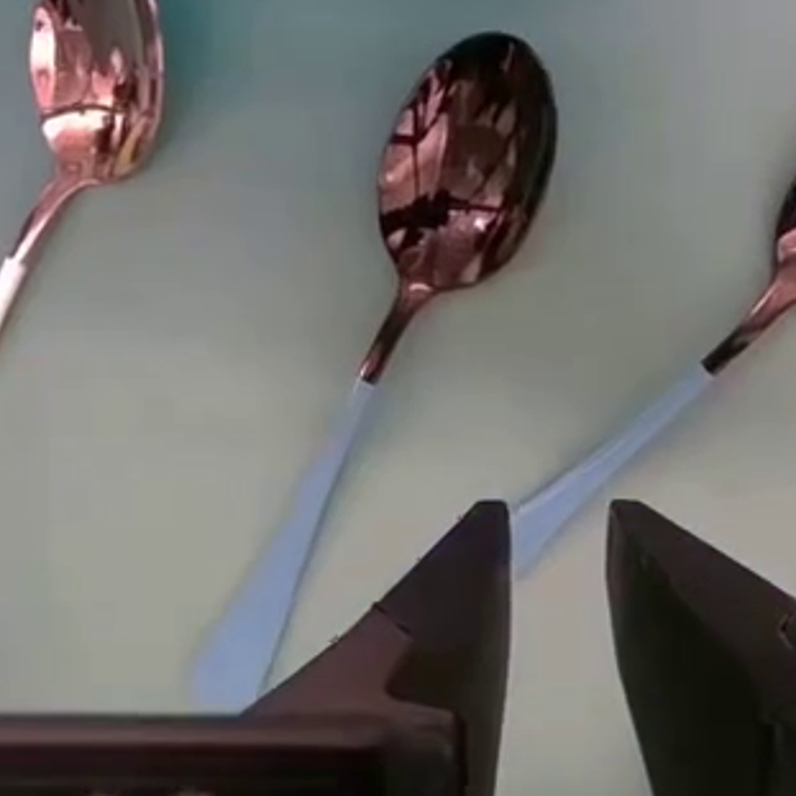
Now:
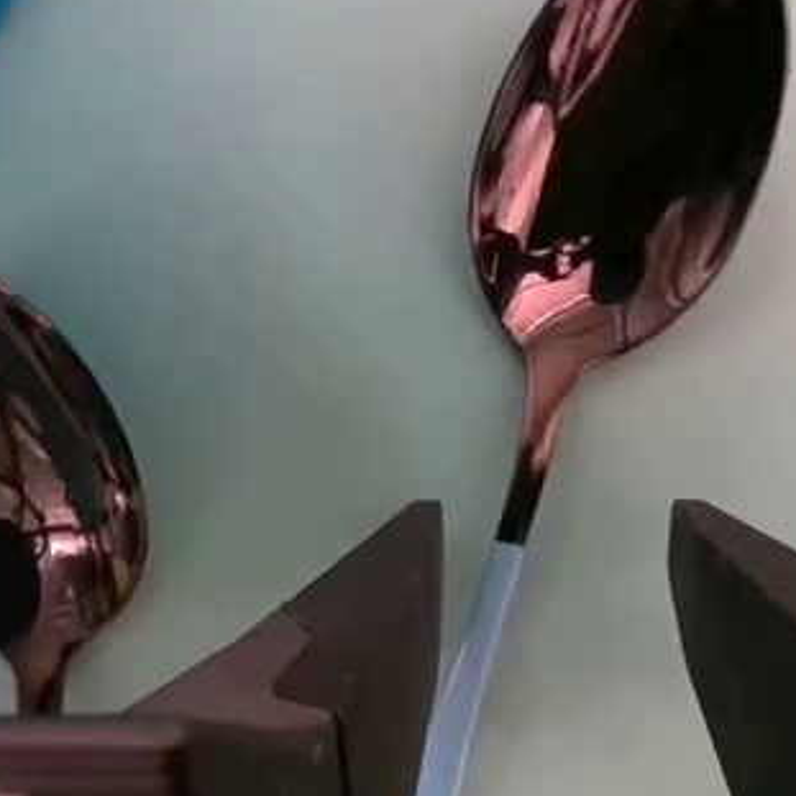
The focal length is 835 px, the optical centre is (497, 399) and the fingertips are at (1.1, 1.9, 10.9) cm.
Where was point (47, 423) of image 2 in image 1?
[526, 149]
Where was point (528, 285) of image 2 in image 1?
out of view
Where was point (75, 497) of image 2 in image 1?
[509, 192]
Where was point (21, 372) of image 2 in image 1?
[534, 118]
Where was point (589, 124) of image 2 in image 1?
out of view
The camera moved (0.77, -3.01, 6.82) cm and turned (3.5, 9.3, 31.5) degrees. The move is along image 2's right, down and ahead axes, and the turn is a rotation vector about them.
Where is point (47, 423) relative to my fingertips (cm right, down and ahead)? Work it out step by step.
Match in image 1: (526, 149)
Lens distortion: small
With the camera's turn undone = (526, 149) rotated by (-3.5, -9.3, -31.5) degrees = (275, 255)
Disparity in x = 275 - 47 = 228 px
Pixels from centre = 275 - 497 = -222 px
Depth = (focal length · move right - pixels from centre · move ahead) / disparity = (835 · 0.77 - (-222) · 6.82) / 228 = (642.95 - (-1514.04)) / 228 = 2156.99 / 228 = 9.5 cm
Right of the camera = (x - centre x) · depth / focal length = (47 - 497) · 9.5 / 835 = -5.1 cm
Down from the camera = (y - centre y) · depth / focal length = (423 - 399) · 9.5 / 835 = 0.3 cm
From the fingertips = (right, down, depth) - fingertips = (-5.1, 0.3, 9.5) - (1.1, 1.9, 10.9) = (-6.2, -1.6, -1.4) cm
Between the fingers? no
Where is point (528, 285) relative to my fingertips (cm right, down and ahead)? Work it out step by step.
Match in image 1: out of view, so can't triangulate
Depth ≈ 10.3 cm
Right of the camera = (x - centre x) · depth / focal length = (528 - 497) · 10.3 / 835 = 0.4 cm
Down from the camera = (y - centre y) · depth / focal length = (285 - 399) · 10.3 / 835 = -1.4 cm
From the fingertips = (right, down, depth) - fingertips = (0.4, -1.4, 10.3) - (1.1, 1.9, 10.9) = (-0.7, -3.3, -0.6) cm
Between the fingers? no
